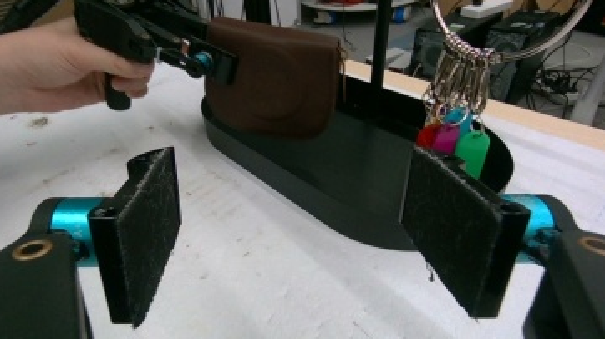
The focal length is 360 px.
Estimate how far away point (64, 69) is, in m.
0.283
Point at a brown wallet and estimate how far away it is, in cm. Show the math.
Pixel: (276, 102)
Edges: (260, 133), (278, 28)
Size in pixels = sqrt((278 - 260)^2 + (133 - 28)^2) = 107 px
Physical size ≈ 8.4 cm
Distance = focal length * physical size / size in pixels = 360 * 8.4 / 107 = 28.3 cm
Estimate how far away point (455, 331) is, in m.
0.194
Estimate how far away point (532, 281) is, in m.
0.212
